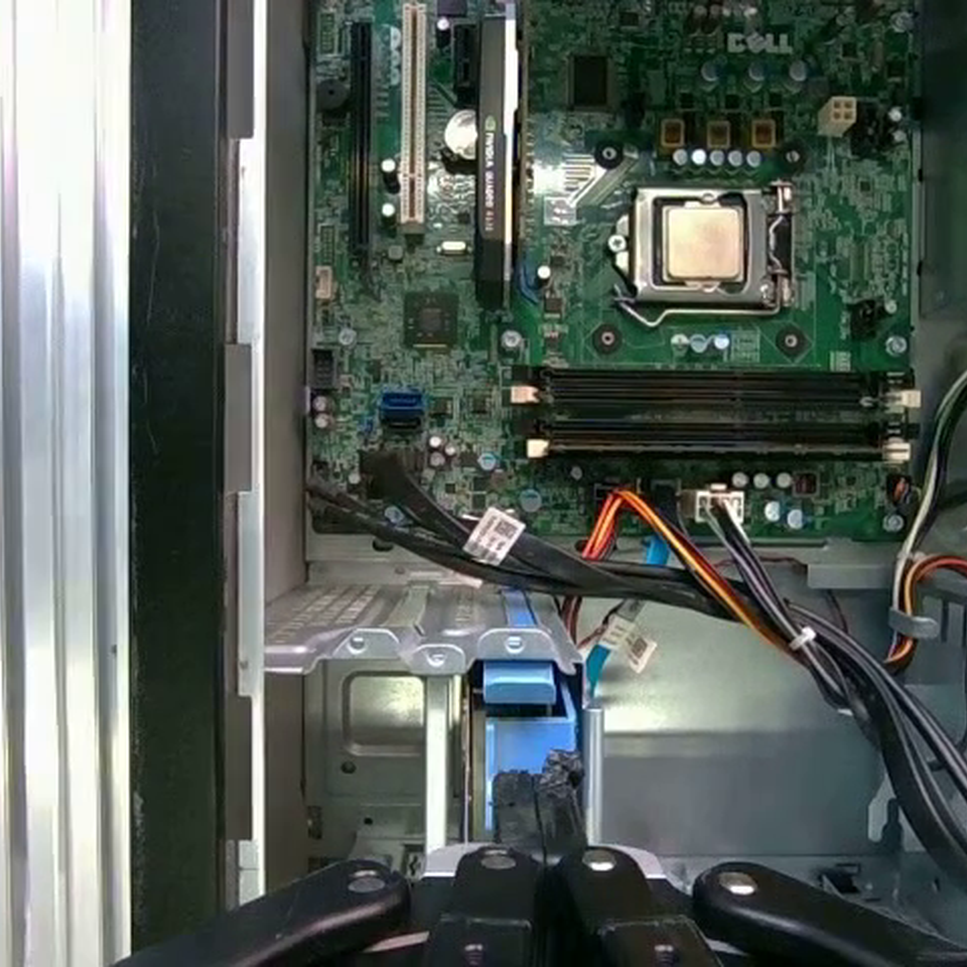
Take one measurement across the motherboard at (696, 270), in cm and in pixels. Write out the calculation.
Actual size ≈ 24.5 cm
Endpoints: (313, 270), (913, 270)
Apparent size = 913 - 313 = 600 px
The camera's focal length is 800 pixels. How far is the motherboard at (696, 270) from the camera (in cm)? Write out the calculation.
Depth = focal length · actual size / apparent size = 800 · 24.5 / 600 = 32.7 cm
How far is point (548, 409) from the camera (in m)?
0.32
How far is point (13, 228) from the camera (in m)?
0.34
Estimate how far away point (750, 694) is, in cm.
34.4
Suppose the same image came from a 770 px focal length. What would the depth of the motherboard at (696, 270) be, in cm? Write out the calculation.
Depth = focal length · actual size / apparent size = 770 · 24.5 / 600 = 31.4 cm
